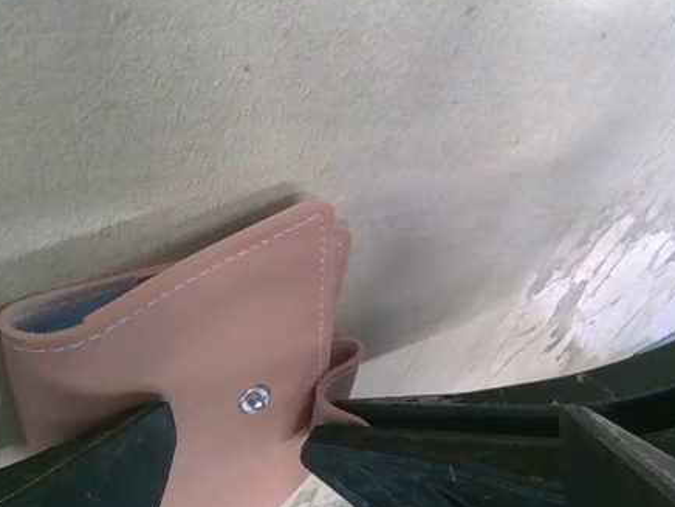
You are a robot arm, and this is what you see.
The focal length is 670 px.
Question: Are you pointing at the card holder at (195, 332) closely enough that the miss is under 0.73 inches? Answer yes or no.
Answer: No.

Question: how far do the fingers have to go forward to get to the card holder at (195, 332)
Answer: 8 millimetres.

